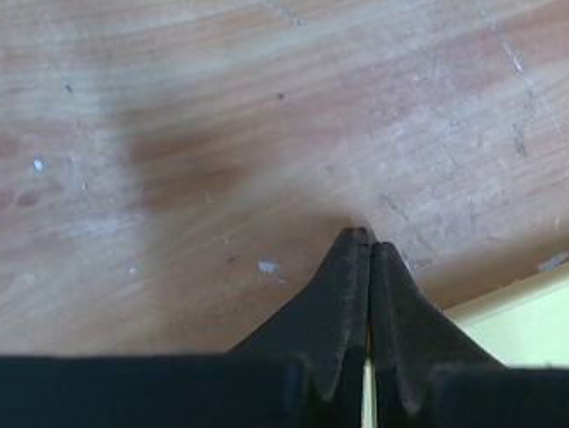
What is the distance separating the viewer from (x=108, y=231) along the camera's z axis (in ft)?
0.474

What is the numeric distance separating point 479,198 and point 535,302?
3.1cm

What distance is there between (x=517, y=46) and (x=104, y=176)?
9.4 centimetres

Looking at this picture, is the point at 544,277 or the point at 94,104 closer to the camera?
the point at 94,104

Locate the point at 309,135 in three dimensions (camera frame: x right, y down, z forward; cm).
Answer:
(0.6, -1.7, 14.4)

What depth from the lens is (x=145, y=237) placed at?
14.6cm

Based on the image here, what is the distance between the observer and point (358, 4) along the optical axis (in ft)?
0.450

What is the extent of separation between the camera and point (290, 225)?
0.488 ft

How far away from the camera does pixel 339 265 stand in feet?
0.401

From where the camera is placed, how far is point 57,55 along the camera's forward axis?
0.134m

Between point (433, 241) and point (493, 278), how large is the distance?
0.019m

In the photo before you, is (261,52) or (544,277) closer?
(261,52)

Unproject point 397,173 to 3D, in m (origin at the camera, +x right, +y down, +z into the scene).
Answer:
(0.026, -0.009, 0.148)

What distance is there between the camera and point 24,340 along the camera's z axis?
0.148m

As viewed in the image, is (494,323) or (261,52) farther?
(494,323)

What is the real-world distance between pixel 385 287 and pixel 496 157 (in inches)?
2.26

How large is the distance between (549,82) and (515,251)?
1.61 inches

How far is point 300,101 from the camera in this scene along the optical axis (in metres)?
0.141

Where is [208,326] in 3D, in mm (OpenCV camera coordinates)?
(-16, 25, 153)

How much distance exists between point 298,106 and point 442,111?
1.27 inches

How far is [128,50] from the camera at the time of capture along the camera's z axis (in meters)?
0.135
